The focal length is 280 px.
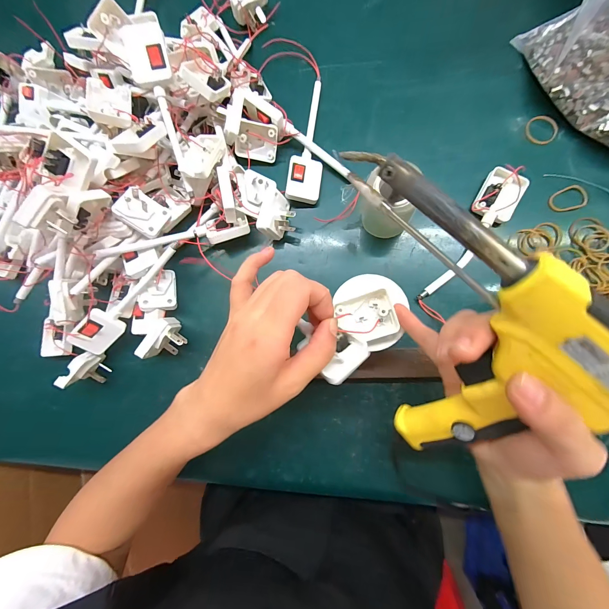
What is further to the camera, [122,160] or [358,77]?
[358,77]

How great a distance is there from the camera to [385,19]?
36.5 centimetres

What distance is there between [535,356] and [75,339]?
0.40 metres

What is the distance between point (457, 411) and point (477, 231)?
118mm

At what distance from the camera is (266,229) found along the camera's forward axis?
0.981ft

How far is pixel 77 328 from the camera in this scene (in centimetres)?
29.8

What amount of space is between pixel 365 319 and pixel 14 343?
432 millimetres

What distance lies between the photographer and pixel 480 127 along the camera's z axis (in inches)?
12.43

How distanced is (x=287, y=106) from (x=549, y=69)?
0.920 feet

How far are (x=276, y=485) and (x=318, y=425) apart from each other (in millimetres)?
78

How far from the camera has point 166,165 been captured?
12.90 inches

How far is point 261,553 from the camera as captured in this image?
24.5cm

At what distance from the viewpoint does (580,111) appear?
0.29 meters

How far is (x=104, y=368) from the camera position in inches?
13.29

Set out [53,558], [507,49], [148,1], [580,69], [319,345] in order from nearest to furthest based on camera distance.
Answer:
[319,345] < [53,558] < [580,69] < [507,49] < [148,1]

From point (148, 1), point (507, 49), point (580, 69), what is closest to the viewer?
point (580, 69)

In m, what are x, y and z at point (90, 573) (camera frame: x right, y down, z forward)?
(-0.167, 0.211, 0.220)

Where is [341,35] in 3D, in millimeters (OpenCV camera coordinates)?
(47, -341, 356)

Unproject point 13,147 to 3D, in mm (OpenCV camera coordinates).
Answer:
(-311, -167, 300)

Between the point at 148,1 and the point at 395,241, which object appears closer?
the point at 395,241

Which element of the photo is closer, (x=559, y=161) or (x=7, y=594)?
(x=7, y=594)

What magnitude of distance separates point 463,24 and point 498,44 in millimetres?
65

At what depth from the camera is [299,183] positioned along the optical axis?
1.042 ft
